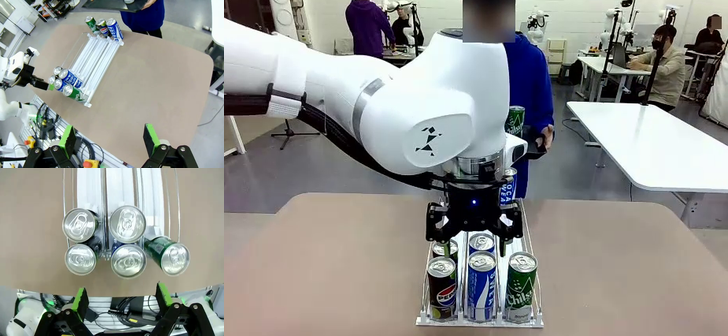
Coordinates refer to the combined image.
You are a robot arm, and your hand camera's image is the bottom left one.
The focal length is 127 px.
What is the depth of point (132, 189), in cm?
27.7
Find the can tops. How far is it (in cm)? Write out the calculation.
Location: (128, 261)
Opposite edges: (111, 262), (146, 259)
Size in pixels = √((146 − 111)² + (262 − 259)²) = 35 px
Real size ≈ 5.1 cm
Distance = focal length × real size / size in pixels = 127 × 5.1 / 35 = 18.5 cm
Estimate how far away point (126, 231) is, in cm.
16.9
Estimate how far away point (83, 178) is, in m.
0.270
